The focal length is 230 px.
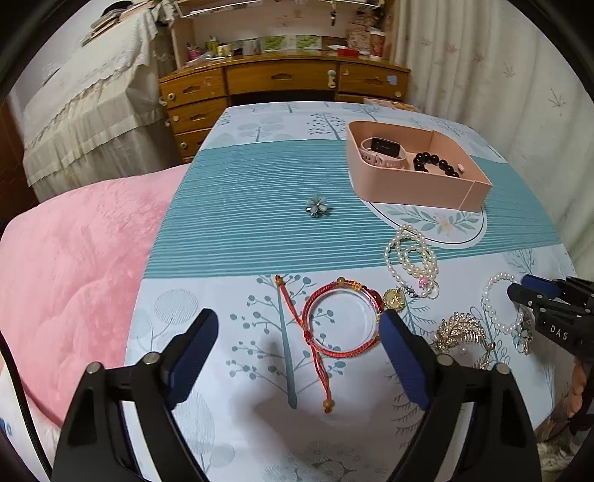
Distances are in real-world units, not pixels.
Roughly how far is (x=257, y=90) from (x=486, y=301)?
1.084 metres

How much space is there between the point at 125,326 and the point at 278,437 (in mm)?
312

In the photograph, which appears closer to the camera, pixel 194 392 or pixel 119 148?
pixel 194 392

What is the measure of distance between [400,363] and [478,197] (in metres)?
0.253

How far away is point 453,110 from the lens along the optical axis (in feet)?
1.886

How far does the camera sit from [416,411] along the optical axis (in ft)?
0.387

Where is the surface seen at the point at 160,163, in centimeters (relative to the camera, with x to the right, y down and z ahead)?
(-74.4, -48.5, 103.1)

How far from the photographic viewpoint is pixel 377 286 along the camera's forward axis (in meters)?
0.180

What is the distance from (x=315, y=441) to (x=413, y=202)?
0.820 feet

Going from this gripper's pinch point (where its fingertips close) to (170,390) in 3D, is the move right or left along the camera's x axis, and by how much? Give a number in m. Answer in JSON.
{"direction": "left", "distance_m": 0.043}

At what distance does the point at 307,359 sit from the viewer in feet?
0.488

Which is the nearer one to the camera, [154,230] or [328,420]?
[328,420]

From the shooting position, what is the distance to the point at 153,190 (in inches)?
18.23

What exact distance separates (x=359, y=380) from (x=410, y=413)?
1.94 inches

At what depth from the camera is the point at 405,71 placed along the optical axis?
2.318ft

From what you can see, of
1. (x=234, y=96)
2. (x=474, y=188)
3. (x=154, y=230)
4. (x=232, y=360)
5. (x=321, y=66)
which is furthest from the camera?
(x=234, y=96)

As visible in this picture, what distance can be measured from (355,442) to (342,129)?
1.365 feet

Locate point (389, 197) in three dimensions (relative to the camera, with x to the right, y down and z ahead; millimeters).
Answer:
(102, -59, 230)

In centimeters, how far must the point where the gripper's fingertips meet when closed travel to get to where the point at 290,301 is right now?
4.4

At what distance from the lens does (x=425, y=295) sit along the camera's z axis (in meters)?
0.171

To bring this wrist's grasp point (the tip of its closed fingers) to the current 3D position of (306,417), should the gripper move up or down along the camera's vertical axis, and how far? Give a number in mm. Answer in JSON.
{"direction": "down", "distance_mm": 77}

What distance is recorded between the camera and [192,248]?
0.680ft

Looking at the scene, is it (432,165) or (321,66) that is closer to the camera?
(432,165)

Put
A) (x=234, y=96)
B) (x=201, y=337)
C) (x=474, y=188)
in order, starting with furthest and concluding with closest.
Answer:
(x=234, y=96) > (x=474, y=188) > (x=201, y=337)

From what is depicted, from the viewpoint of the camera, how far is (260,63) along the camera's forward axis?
72.4 centimetres

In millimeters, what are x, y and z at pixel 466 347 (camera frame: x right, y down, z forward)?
(145, 81, 141)

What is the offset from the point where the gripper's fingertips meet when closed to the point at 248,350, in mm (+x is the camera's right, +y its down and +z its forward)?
(-34, 37, 23)
